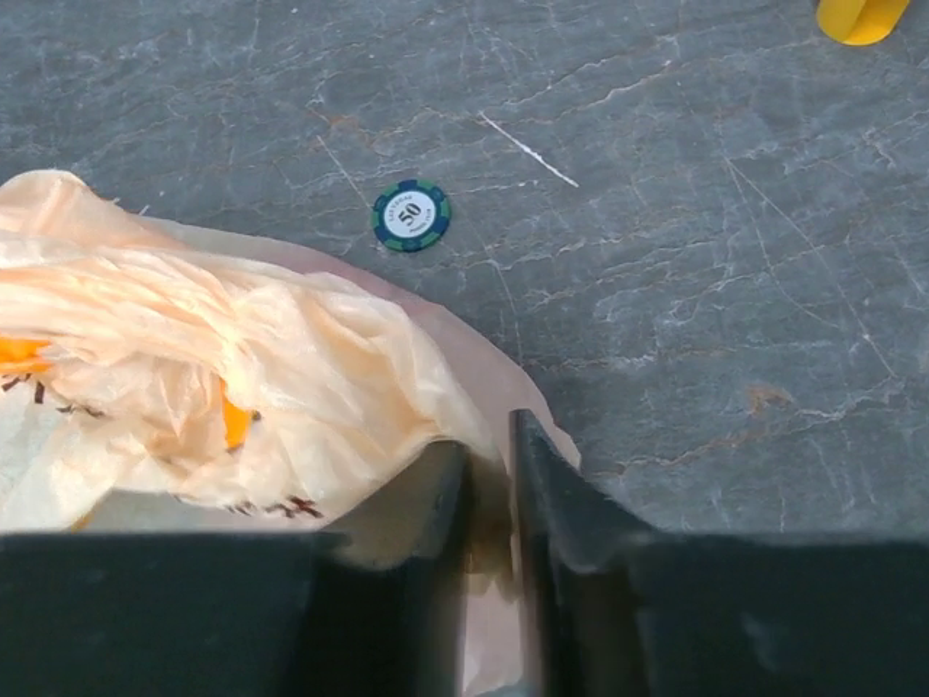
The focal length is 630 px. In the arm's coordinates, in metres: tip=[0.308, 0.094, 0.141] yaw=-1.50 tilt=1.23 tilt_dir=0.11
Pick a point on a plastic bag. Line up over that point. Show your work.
Plastic bag: pixel (153, 366)
Where the gripper would land: (532, 489)
Error right in the image: about -0.090 m
Error up in the image: about 0.017 m
Image right, in the arm's axes = (cos(yaw), sin(yaw)) = (cos(-1.50), sin(-1.50)) = (0.071, -0.997)
Image up, in the arm's axes = (-sin(yaw), cos(yaw)) = (0.997, 0.071)
Move = error right * image right + error up * image up = -0.090 * (0.071, -0.997) + 0.017 * (0.997, 0.071) = (0.011, 0.091) m
Goal = tip + move = (0.308, 0.094) + (0.011, 0.091) = (0.319, 0.185) m
Distance to move = sqrt(0.011^2 + 0.091^2) = 0.092 m
Lined up to begin with (within 0.02 m)? 0.092 >= 0.02, so no
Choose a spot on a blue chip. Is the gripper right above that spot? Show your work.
Blue chip: pixel (412, 204)
Where the gripper would land: (532, 489)
Error right in the image: about -0.057 m
Error up in the image: about 0.141 m
Image right, in the arm's axes = (cos(yaw), sin(yaw)) = (cos(-1.50), sin(-1.50)) = (0.071, -0.997)
Image up, in the arm's axes = (-sin(yaw), cos(yaw)) = (0.997, 0.071)
Move = error right * image right + error up * image up = -0.057 * (0.071, -0.997) + 0.141 * (0.997, 0.071) = (0.137, 0.067) m
Goal = tip + move = (0.308, 0.094) + (0.137, 0.067) = (0.445, 0.161) m
Distance to move = sqrt(0.137^2 + 0.067^2) = 0.153 m
Lined up (within 0.02 m)? 0.153 >= 0.02, so no
